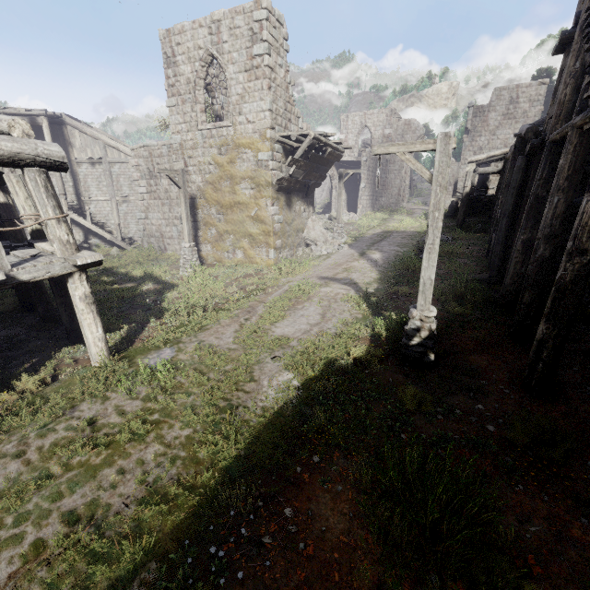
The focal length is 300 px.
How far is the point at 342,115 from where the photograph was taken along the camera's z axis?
34312mm

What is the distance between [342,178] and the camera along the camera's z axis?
776 inches

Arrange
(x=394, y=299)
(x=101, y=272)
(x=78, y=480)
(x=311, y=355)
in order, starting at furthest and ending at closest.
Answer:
(x=101, y=272), (x=394, y=299), (x=311, y=355), (x=78, y=480)

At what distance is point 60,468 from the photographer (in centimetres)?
427

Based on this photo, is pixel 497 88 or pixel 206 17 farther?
pixel 497 88

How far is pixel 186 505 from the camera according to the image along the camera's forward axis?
3.74 meters

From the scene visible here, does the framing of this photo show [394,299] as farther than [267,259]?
No

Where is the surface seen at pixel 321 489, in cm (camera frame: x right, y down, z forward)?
(36, 263, 400)

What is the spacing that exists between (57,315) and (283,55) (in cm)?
1491

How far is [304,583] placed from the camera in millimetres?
3037

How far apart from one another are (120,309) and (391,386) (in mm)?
10333

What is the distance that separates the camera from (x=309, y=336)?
7.94 meters

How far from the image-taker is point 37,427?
195 inches

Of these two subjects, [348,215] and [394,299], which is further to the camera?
[348,215]

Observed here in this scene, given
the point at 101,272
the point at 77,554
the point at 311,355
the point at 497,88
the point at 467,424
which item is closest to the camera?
the point at 77,554

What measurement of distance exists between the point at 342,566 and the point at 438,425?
280 cm

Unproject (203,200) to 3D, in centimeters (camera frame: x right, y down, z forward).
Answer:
(-502, -517, 1614)

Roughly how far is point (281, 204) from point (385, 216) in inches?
707

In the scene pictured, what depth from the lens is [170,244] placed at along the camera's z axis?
19828 mm

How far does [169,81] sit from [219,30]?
12.0 feet

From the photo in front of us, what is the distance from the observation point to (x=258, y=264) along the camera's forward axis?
15586mm

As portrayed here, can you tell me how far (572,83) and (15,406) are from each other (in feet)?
47.7

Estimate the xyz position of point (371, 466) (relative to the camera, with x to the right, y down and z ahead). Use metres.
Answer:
(1.11, 2.50, 4.29)
